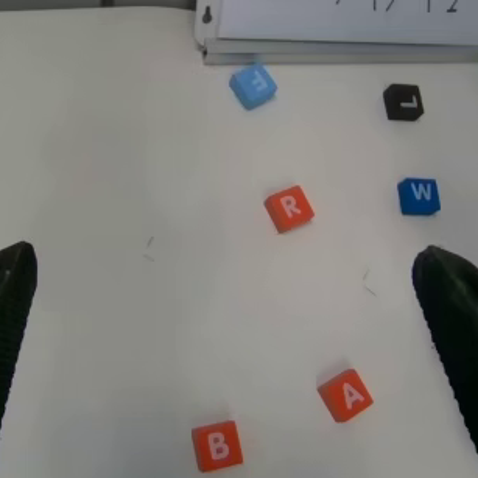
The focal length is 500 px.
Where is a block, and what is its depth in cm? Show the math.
Location: (344, 394)
Edge pixels: (335, 378), (357, 414)
Apparent size = sqrt((357 - 335)^2 + (414 - 378)^2) = 42 px
Actual size: about 3.1 cm
Depth = focal length * actual size / apparent size = 500 * 3.1 / 42 = 36.9 cm
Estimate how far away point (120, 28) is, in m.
0.437
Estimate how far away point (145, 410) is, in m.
0.358
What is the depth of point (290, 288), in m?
0.406
